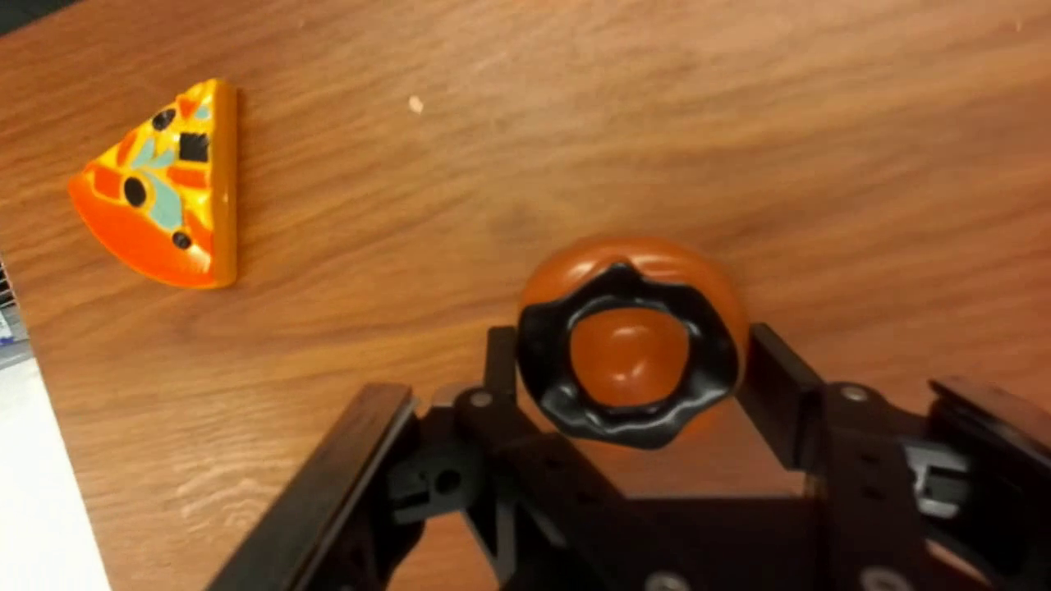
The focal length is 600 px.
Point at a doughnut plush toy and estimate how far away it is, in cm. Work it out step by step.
Location: (630, 354)
Edge pixels: (518, 326), (747, 355)
Apparent span = √((747 − 518)² + (355 − 326)²) = 231 px
Physical span ≈ 6.0 cm
Depth = focal length × physical span / apparent span = 600 × 6.0 / 231 = 15.6 cm
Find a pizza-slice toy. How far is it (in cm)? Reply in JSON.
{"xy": [169, 193], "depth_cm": 20.9}
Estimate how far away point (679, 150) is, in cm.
18.6
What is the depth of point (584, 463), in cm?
9.5
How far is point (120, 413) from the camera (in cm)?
25.1
